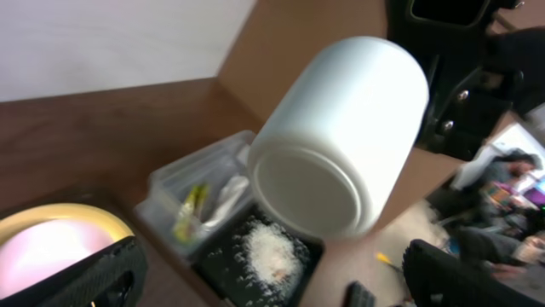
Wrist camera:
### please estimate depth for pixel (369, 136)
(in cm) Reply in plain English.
Pixel (369, 136) is at a depth of 10.5 cm.

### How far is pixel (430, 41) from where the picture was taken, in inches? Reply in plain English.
From the lens, pixel (430, 41) is about 7.0 in away.

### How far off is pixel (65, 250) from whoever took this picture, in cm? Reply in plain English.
From where the picture was taken, pixel (65, 250) is about 36.5 cm away.

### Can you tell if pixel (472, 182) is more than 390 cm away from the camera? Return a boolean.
false

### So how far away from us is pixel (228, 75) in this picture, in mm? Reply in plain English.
In this image, the depth of pixel (228, 75) is roughly 1009 mm.

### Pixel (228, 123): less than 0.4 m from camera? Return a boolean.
false

